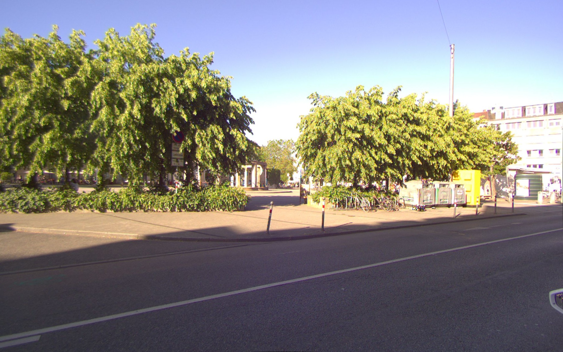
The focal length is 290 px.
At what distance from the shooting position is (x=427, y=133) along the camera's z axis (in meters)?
18.8

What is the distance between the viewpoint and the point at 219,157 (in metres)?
13.9

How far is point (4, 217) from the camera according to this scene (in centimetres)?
1022

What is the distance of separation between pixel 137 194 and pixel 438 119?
18808 millimetres

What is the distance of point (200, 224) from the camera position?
9716mm

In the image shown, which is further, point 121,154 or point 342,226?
point 121,154

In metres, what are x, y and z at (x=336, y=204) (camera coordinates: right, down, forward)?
(2.82, 1.34, 15.49)

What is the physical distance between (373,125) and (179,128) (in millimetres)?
10388

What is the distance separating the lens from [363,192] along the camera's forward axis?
16.6 metres

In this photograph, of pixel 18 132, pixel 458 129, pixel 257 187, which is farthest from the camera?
pixel 257 187

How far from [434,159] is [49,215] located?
21438 millimetres

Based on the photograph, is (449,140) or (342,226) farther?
(449,140)

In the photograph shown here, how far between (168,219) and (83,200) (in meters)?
4.86

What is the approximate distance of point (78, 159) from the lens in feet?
41.8

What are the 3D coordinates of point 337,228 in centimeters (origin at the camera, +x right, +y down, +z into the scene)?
(180, 162, 962)

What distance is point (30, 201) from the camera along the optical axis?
11823mm

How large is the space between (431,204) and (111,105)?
17634 millimetres

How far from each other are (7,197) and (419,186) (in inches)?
781

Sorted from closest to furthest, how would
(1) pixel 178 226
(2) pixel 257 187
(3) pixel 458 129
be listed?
(1) pixel 178 226 < (3) pixel 458 129 < (2) pixel 257 187

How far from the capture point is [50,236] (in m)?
7.81

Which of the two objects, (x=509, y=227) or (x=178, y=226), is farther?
(x=509, y=227)

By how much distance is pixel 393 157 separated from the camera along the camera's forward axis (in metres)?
17.5

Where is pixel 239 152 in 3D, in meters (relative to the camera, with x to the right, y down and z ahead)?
(-2.29, -1.29, 15.03)
